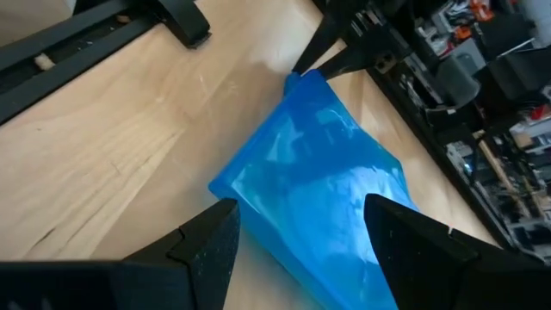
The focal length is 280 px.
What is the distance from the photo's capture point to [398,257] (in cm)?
8.2

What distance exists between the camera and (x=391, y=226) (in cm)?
8.6

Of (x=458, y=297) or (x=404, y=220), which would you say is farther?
(x=404, y=220)

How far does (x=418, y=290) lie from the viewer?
73 millimetres

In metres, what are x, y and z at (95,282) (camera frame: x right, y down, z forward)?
(-0.023, 0.016, 0.035)

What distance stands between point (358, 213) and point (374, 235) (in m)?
0.091

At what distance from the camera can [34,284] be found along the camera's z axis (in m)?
0.035

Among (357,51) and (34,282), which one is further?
(357,51)

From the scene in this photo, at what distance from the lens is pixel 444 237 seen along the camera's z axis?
6.9 cm

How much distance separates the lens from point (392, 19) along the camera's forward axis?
0.704ft

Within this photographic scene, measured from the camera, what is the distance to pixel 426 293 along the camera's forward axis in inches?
2.76

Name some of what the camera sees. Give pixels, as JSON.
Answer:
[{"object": "blue cases", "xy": [296, 84]}]

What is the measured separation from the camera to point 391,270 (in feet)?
0.284

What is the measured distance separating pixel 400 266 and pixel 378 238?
0.014 meters

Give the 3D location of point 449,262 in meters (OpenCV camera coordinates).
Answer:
(0.039, 0.023, 0.062)

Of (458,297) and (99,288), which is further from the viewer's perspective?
(458,297)

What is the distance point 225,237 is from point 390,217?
5.1 centimetres
